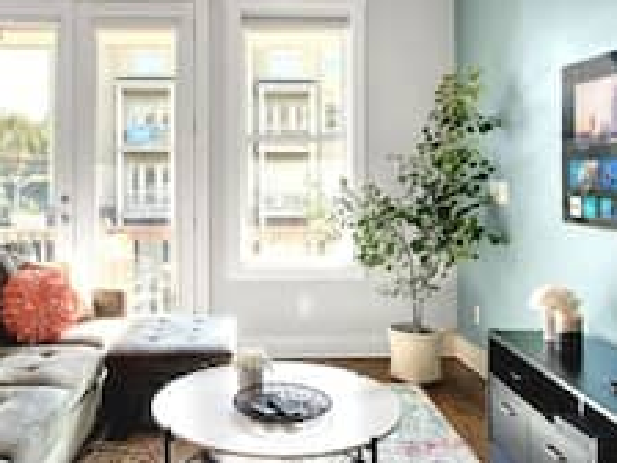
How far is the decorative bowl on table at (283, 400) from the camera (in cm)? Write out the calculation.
Edge pixels: (234, 403), (332, 403)
Physical size: about 34.1 cm
Apparent size = 332 - 234 = 98 px
Focal length: about 760 px
Distance from the camera = focal length * physical size / apparent size = 760 * 34.1 / 98 = 264.4 cm
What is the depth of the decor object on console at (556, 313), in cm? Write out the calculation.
Edge pixels: (539, 287), (561, 340)
Physical size: about 21.9 cm
Apparent size = sqrt((561 - 539)^2 + (340 - 287)^2) = 57 px
Distance from the camera = focal length * physical size / apparent size = 760 * 21.9 / 57 = 292.0 cm
